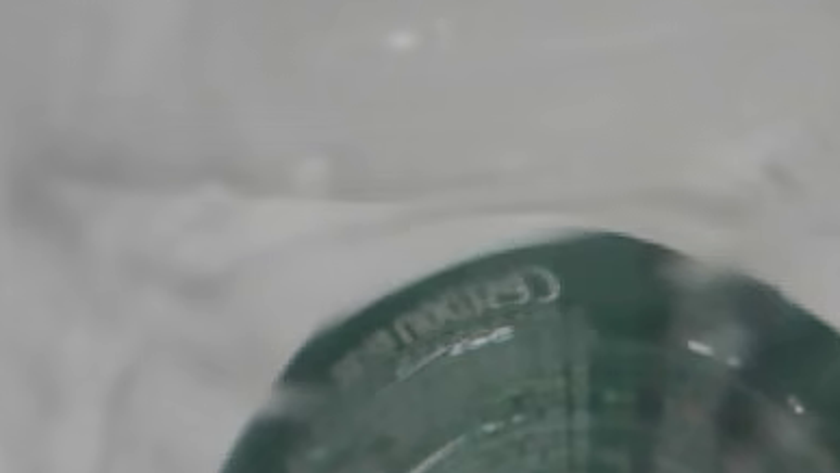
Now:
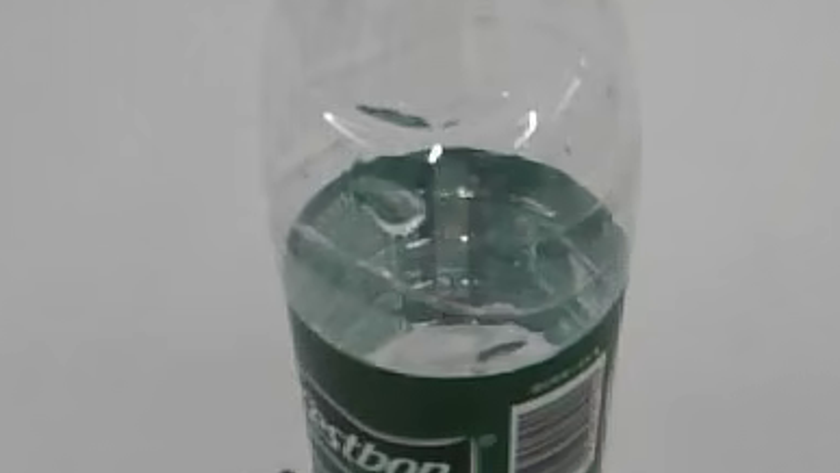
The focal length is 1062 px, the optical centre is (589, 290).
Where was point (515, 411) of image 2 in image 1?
out of view
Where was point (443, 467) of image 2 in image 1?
out of view
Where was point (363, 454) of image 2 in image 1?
out of view
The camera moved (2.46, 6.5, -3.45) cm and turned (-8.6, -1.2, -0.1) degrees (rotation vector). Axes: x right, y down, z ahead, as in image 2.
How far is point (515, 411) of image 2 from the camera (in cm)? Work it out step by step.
Same point in image 1: out of view, so can't triangulate
Depth by eye ≈ 17.4 cm
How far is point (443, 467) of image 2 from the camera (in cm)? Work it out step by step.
Same point in image 1: out of view, so can't triangulate
Depth by eye ≈ 18.0 cm
